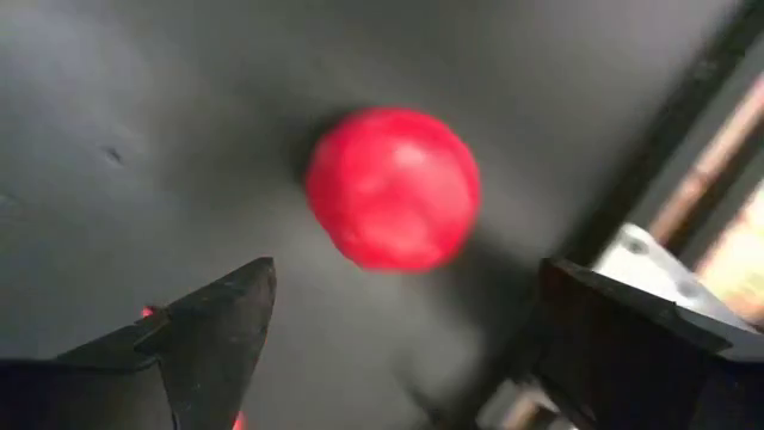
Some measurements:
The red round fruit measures 0.072m across.
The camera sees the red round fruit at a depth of 0.145m.
